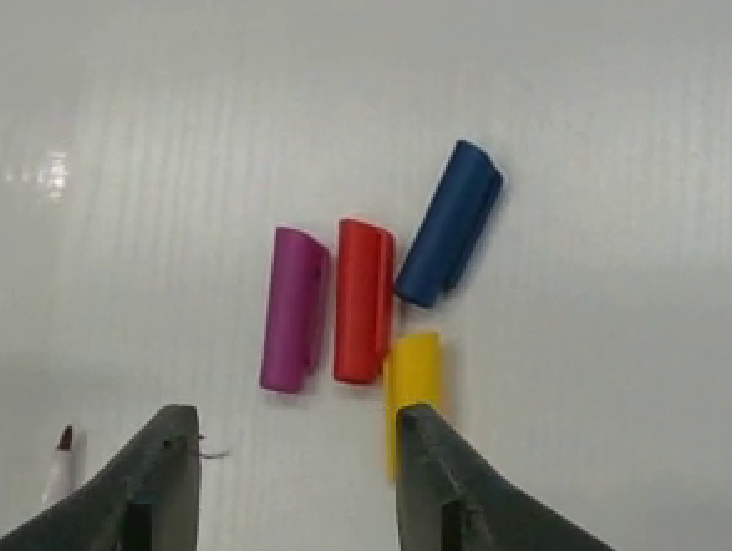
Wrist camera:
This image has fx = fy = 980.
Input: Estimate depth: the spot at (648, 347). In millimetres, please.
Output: 231mm.
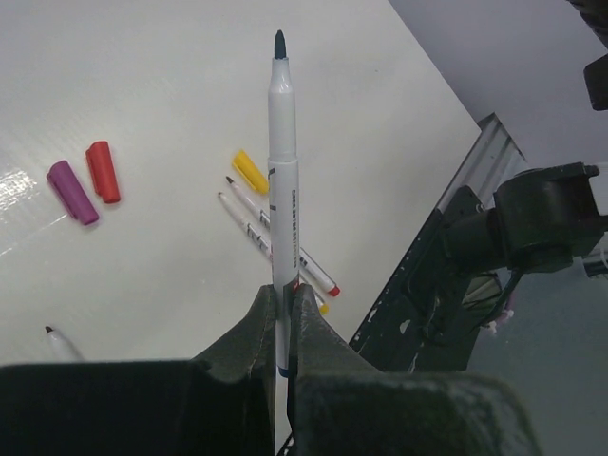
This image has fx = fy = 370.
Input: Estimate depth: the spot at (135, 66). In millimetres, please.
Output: 284mm.
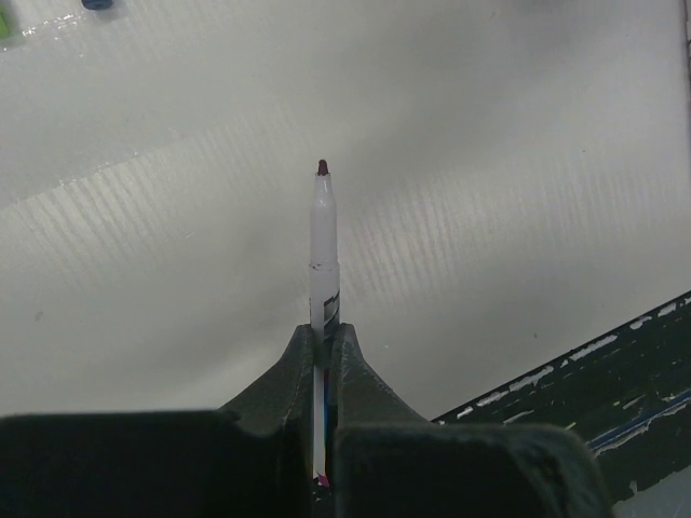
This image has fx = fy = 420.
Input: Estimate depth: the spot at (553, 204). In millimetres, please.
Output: 195mm.
